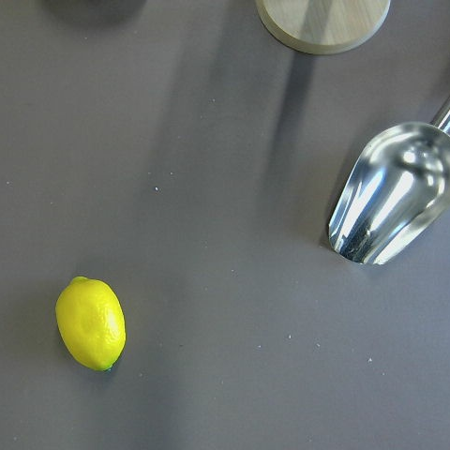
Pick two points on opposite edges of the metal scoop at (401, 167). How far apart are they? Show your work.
True size ≈ 9.7 cm
Edge pixels: (372, 139), (444, 210)
Size in pixels = √((444 − 372)² + (210 − 139)²) = 101 px
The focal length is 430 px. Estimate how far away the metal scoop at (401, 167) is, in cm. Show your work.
Depth = focal length × true size ÷ size in pixels = 430 × 9.7 ÷ 101 = 41.3 cm
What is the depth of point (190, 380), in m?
0.441
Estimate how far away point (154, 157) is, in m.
0.480
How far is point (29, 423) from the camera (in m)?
0.446
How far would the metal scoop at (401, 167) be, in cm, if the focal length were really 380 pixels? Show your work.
Depth = focal length × true size ÷ size in pixels = 380 × 9.7 ÷ 101 = 36.5 cm
